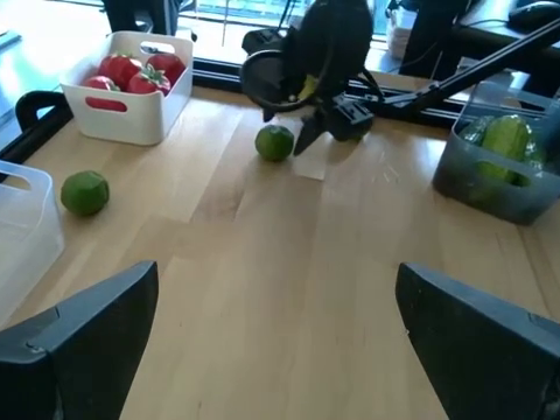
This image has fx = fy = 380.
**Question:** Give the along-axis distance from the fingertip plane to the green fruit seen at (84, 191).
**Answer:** around 0.301 metres

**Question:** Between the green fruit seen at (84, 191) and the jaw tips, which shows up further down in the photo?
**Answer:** the jaw tips

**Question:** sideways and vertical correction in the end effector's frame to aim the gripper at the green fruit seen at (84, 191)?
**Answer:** left by 0.188 metres and down by 0.064 metres

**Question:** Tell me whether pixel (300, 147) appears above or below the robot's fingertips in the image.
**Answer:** above

